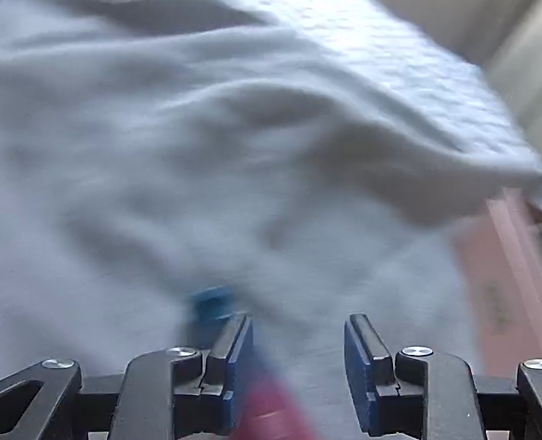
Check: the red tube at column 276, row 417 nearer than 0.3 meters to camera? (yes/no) yes
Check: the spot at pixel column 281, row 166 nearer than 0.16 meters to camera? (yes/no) no
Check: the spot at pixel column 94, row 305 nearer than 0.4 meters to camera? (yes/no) yes
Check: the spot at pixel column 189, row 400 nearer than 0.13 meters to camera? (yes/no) yes
